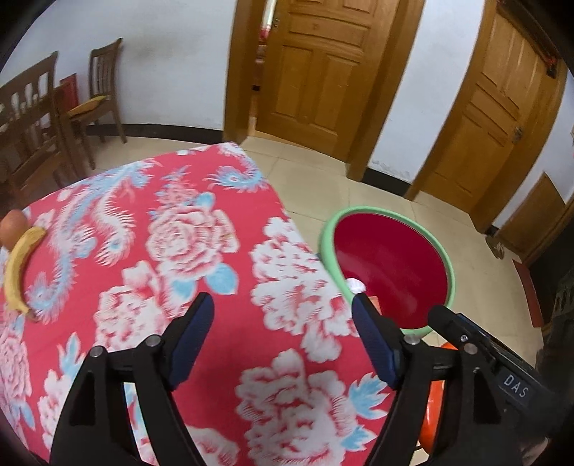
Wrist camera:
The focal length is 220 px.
Is the point at (229, 271) more remote from the camera than the point at (292, 141)? True or false?
Answer:
False
Find the distance between the point at (279, 72) and the camera.
Answer:
~125.2 centimeters
Is the gap between the camera and the point at (389, 109) smaller than 70 centimeters? True or false?
Answer:
False
Could you estimate how far the point at (132, 388) is from the camera?
Answer:
~13.0 centimeters
I want to know how far the point at (300, 182) is from the camera.
Answer:
~129.7 centimeters
